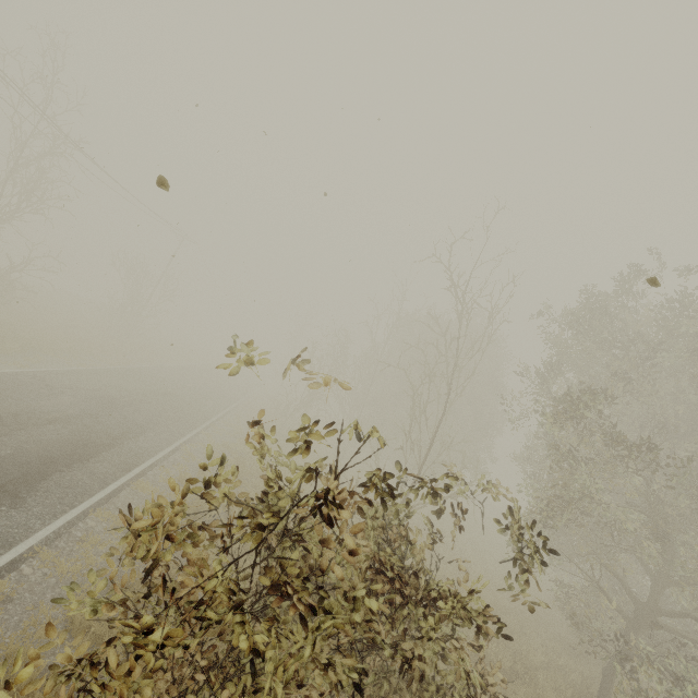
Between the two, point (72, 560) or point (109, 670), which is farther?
point (72, 560)

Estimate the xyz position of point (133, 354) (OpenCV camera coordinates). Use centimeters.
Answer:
(-1816, 51, 2942)

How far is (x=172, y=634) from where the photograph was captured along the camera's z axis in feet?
6.98

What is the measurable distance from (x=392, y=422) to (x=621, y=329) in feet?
61.6

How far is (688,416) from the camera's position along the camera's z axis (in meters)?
13.4

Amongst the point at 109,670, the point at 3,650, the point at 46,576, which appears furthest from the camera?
the point at 46,576

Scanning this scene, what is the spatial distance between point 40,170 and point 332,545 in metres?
25.7

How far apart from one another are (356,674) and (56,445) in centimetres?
1207

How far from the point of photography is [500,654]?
1103cm

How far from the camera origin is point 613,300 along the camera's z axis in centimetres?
1523

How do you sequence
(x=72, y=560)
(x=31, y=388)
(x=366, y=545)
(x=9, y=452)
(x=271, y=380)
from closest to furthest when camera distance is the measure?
(x=366, y=545)
(x=72, y=560)
(x=9, y=452)
(x=31, y=388)
(x=271, y=380)

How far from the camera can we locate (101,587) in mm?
2729

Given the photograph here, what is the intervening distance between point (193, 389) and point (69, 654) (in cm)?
2599

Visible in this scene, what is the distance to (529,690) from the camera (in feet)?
34.0

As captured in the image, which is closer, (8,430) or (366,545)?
(366,545)

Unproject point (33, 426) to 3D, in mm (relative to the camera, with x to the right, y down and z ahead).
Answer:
(-9959, 2460, 11008)

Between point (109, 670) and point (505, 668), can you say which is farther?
point (505, 668)

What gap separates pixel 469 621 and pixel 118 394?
19.0m

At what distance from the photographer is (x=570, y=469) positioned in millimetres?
11266

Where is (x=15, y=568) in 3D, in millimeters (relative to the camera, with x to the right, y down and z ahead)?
(-6276, 4140, 6574)

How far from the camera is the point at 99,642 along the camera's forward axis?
599 centimetres
